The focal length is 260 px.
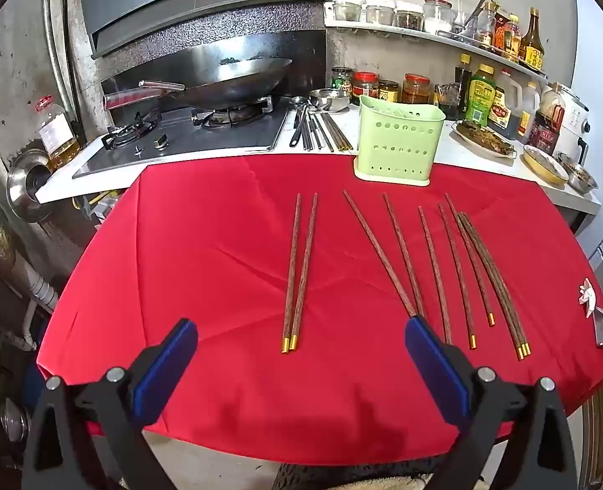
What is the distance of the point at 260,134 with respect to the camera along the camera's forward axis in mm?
571

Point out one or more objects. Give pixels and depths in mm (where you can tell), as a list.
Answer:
- red cloth [226,261]: 324 mm
- range hood [201,6]
- wok [234,78]: 462 mm
- gas hob [184,135]: 615 mm

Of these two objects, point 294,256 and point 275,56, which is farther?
point 275,56

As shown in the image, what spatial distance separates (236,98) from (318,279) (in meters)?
0.493

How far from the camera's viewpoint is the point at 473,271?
294mm

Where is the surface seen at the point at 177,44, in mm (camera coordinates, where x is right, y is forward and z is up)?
(-442, 627, 719)

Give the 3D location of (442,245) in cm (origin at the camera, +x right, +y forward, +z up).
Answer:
(20.0, 32.7, 0.0)

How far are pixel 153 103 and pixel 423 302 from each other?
111.6 cm

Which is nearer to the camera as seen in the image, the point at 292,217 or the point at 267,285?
the point at 267,285

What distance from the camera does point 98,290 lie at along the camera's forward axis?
292 millimetres

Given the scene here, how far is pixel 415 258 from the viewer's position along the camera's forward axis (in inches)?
12.36

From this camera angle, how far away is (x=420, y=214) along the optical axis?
368mm

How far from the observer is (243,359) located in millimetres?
237

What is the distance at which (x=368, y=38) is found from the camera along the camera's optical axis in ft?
2.005

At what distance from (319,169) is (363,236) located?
181 mm

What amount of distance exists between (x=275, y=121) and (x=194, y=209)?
0.370 metres

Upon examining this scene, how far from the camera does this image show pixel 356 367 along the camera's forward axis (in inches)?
8.98
